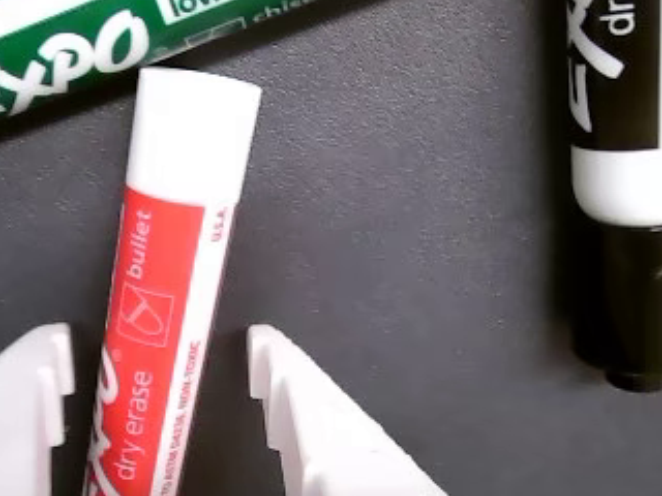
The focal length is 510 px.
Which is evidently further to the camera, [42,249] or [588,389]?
[588,389]

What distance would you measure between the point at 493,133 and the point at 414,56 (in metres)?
0.02

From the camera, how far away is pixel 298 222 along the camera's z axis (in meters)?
0.11

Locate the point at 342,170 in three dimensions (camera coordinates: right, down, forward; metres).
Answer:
(0.002, -0.016, 0.112)

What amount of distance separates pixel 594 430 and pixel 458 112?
84 millimetres

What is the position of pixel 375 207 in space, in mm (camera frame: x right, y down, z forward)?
(9, -9, 116)

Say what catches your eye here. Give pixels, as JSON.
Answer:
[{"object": "red marker", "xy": [156, 350]}, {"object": "green marker", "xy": [102, 60]}]

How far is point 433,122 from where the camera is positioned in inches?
4.45

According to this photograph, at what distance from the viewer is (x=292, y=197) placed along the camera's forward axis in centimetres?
11.2

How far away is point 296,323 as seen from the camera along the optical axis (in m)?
0.12

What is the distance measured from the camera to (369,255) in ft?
0.39

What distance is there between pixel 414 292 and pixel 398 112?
0.132 ft

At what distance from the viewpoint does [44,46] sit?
7.8 cm

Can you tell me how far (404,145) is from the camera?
0.11 metres

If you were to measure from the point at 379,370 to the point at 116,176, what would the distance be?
0.07 metres

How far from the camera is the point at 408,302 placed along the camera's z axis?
0.409 feet
